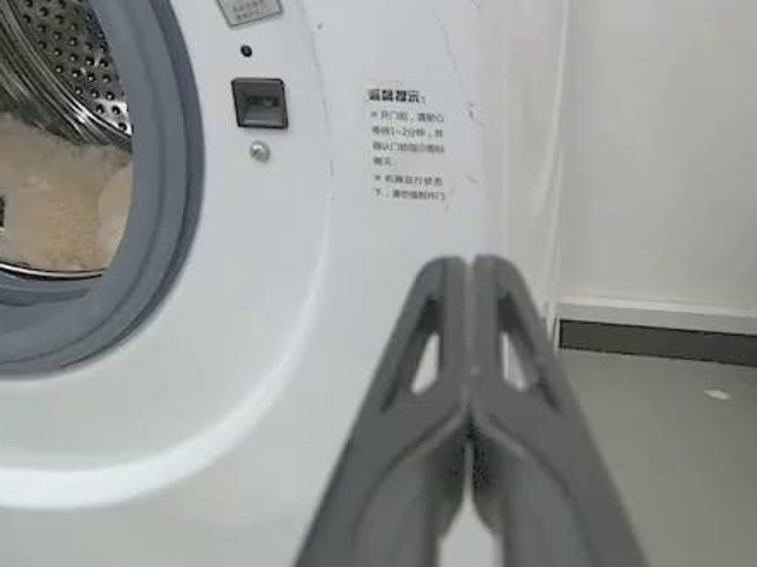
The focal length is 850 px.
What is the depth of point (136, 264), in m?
0.409
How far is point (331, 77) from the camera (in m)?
0.325
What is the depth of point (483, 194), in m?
0.336
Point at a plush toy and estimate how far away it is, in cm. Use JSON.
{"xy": [57, 179], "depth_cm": 58.1}
